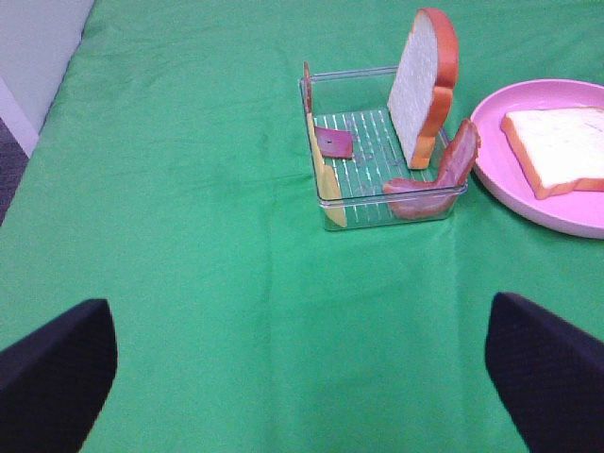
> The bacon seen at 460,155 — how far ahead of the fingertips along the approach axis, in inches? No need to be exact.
Roughly 12 inches.
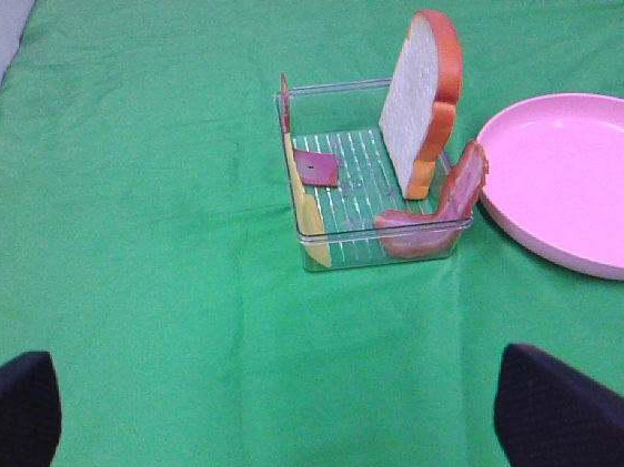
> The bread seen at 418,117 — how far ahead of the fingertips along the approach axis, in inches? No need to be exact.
Roughly 14 inches.
